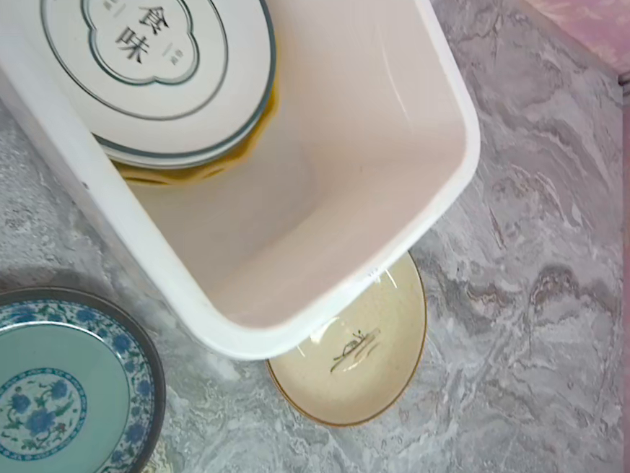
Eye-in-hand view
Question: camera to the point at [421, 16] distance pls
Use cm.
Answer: 31.2 cm

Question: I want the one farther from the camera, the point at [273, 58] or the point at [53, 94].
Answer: The point at [273, 58]

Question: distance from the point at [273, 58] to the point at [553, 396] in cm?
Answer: 53.5 cm

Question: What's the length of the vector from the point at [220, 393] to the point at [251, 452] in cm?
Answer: 5.5 cm

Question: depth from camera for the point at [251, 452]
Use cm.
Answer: 41.5 cm

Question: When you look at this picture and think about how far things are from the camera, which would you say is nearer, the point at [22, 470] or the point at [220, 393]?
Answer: The point at [22, 470]

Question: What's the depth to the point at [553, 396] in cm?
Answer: 61.7 cm

